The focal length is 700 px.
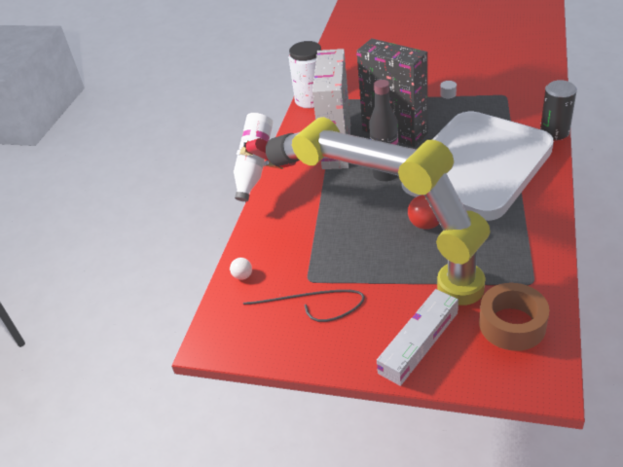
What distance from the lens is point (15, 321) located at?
268.3 cm

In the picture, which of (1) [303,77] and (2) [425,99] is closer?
(2) [425,99]

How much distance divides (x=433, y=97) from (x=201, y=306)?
0.836 m

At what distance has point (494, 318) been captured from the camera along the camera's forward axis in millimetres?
1192

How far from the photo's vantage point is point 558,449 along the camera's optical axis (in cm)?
206.1

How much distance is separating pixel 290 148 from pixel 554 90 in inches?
24.33

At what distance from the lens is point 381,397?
46.17 inches

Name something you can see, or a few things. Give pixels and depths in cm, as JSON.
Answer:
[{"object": "cylinder", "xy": [448, 89], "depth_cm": 176.1}, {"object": "tray", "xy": [492, 161], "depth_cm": 157.2}, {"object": "can", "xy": [558, 109], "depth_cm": 155.0}]

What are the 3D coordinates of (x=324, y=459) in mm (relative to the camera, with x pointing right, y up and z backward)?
(40, -681, -2119)

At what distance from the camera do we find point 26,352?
8.405 ft

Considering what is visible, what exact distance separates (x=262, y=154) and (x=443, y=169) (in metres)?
0.417

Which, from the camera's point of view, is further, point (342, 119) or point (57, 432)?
point (57, 432)

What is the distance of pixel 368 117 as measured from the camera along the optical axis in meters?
1.676

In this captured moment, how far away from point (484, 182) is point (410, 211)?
0.215 metres

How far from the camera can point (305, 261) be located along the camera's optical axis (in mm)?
1412

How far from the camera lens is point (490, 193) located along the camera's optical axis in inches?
58.80

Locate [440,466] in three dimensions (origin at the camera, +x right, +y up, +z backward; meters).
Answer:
(0.377, -0.682, -2.062)
